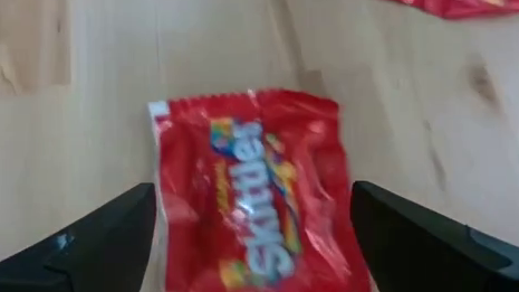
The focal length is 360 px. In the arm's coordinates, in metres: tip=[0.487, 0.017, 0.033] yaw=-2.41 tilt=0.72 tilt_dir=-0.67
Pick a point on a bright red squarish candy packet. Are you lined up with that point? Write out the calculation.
Bright red squarish candy packet: at (252, 204)
Spot straight below the gripper: (268, 216)
Gap right in the picture ≈ -0.007 m
Gap up in the picture ≈ 0.005 m
Picture right, in the arm's axes = (cos(yaw), sin(yaw)) = (cos(-2.41), sin(-2.41)) = (-0.744, -0.668)
Picture up, in the arm's axes = (-sin(yaw), cos(yaw)) = (0.668, -0.744)
Move = gap right × picture right + gap up × picture up = -0.007 × (-0.744, -0.668) + 0.005 × (0.668, -0.744) = (0.009, 0.001) m
New position = tip + move = (0.487, 0.017) + (0.009, 0.001) = (0.496, 0.018) m
Distance to move = √(0.009² + 0.001²) = 0.009 m
Lined up (within 0.02 m)? 0.009 < 0.02, so yes
